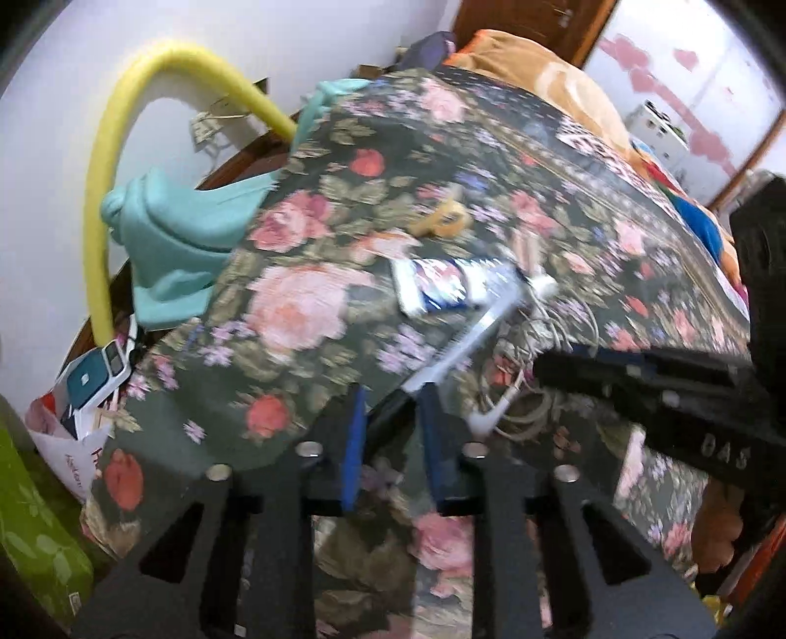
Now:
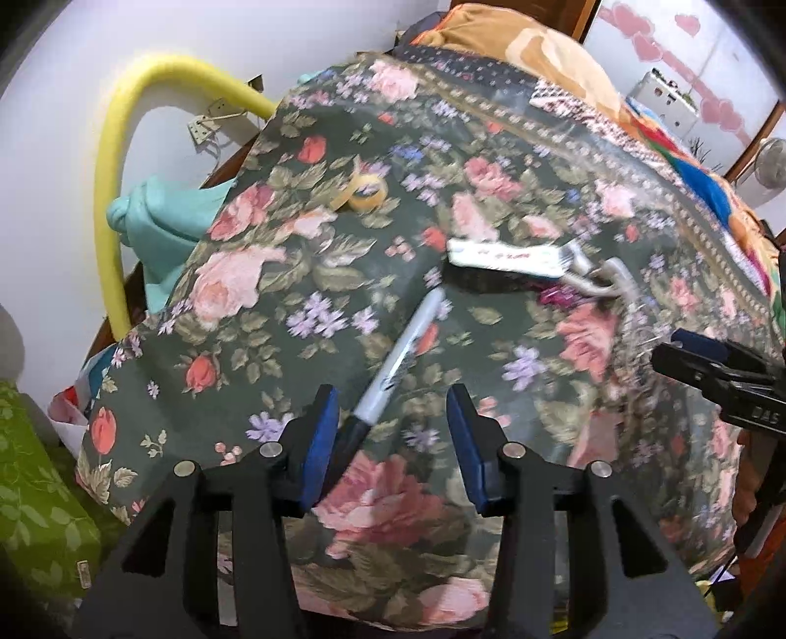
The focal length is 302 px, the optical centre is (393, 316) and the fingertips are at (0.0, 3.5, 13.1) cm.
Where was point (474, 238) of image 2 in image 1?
[537, 274]
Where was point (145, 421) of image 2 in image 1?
[184, 472]
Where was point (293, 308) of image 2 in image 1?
[383, 341]
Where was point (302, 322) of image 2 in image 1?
[395, 357]
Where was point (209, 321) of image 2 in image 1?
[283, 353]
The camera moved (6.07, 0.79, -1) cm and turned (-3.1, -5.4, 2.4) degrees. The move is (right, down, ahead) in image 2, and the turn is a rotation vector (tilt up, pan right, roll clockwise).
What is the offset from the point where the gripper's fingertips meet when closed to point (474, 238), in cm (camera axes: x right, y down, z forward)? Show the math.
Same point in image 1: (537, 274)
Lens distortion: small
With the camera's turn undone = (537, 274) rotated by (3.1, 5.4, -2.4) degrees = (573, 248)
Disparity in x = 573 - 474 = 99 px
Pixels from centre = 573 - 393 = 180 px
Depth = (focal length * move right - pixels from centre * move ahead) / disparity = (302 * 6.07 - 180 * (-1)) / 99 = (1833.14 - (-180)) / 99 = 2013.14 / 99 = 20.3 cm
Right of the camera ~ 5.7 cm
Down from the camera ~ -5.5 cm
From the fingertips = (right, down, depth) - fingertips = (5.7, -5.5, 20.3) - (0.0, 3.5, 13.1) = (5.7, -9.0, 7.2) cm
Would closing now pinch that exact spot? no
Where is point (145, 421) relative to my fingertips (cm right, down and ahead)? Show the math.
Same point in image 1: (184, 472)
Lens distortion: too large to triangulate
Depth ~ 12.0 cm
Right of the camera ~ -14.1 cm
Down from the camera ~ 6.0 cm
From the fingertips = (right, down, depth) - fingertips = (-14.1, 6.0, 12.0) - (0.0, 3.5, 13.1) = (-14.1, 2.5, -1.1) cm
Would closing now pinch that exact spot? no
